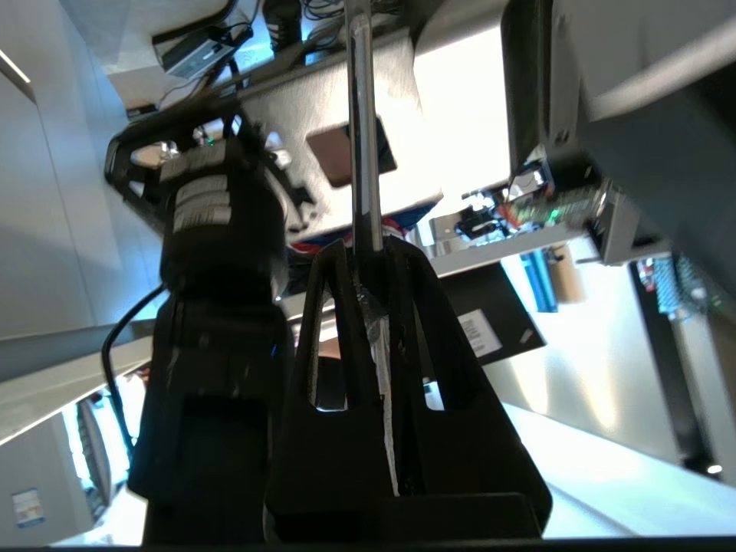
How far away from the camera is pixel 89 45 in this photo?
3.915ft

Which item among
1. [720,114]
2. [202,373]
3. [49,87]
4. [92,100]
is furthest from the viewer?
[92,100]

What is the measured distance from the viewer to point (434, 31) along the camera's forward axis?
27.7 cm

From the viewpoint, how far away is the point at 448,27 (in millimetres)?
276

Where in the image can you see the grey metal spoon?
[363,146]

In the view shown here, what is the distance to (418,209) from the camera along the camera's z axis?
1.302 feet

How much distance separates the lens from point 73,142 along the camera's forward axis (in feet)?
2.592

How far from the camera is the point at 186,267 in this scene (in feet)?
0.942

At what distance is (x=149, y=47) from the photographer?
1.296 metres

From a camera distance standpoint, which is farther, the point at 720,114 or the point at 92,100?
the point at 92,100

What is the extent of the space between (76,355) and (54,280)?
0.089 m

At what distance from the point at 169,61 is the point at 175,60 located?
0.021 m

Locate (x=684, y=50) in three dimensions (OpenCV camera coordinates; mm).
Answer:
(71, -51, 120)

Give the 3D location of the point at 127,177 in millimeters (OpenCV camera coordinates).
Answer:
(-166, -68, 332)

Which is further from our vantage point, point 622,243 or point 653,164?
point 622,243

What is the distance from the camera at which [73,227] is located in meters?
0.663

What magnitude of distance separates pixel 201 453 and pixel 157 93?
153.2cm

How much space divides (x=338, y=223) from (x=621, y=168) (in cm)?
19.4
